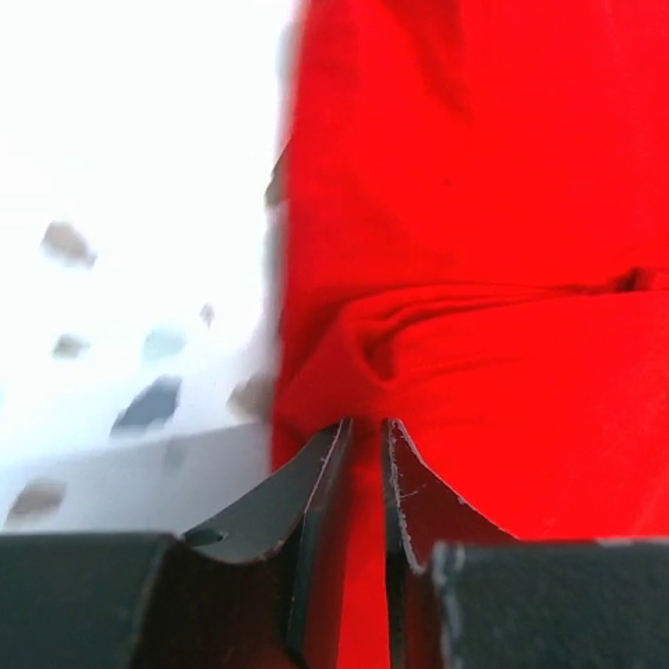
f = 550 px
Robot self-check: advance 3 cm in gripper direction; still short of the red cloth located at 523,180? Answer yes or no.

yes

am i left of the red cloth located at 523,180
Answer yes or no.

yes

